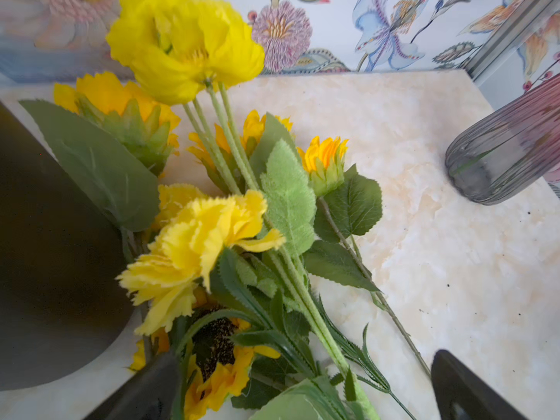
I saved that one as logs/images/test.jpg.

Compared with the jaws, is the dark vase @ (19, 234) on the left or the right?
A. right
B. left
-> B. left
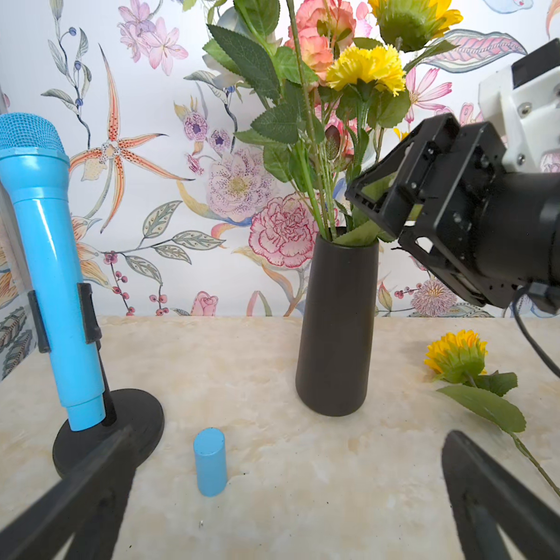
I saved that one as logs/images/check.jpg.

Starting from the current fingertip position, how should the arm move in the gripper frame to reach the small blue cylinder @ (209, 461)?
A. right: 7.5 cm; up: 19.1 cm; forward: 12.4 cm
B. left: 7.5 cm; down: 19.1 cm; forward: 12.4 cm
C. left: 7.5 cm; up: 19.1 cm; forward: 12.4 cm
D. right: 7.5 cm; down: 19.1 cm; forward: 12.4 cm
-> B. left: 7.5 cm; down: 19.1 cm; forward: 12.4 cm
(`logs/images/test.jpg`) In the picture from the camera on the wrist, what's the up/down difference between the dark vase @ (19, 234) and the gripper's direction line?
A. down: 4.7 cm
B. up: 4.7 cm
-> B. up: 4.7 cm
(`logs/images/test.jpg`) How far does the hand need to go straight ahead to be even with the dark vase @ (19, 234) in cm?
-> 0.9 cm
